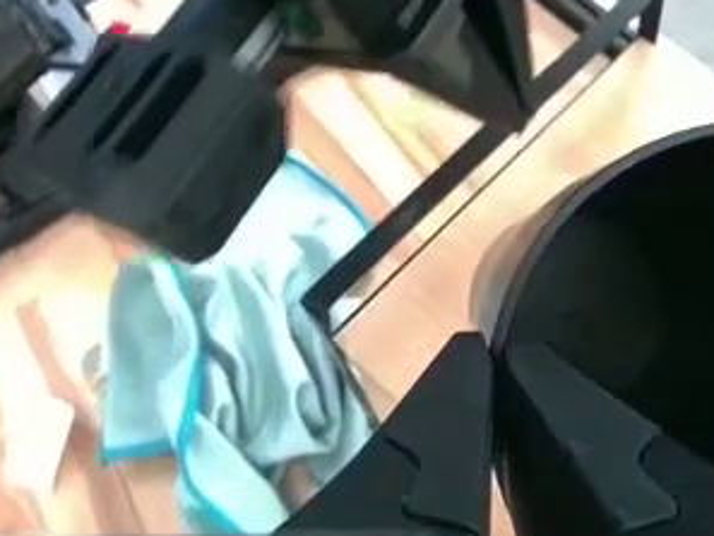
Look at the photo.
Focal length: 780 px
Operator: Camera-to-point at <46, 443> range?
Robot: 47.7 cm
Operator: The point at <99, 292> or the point at <388, 318>: which one is farther away from the camera?
Robot: the point at <99, 292>
Operator: The point at <85, 508>: less than 20 cm from camera?
Robot: no
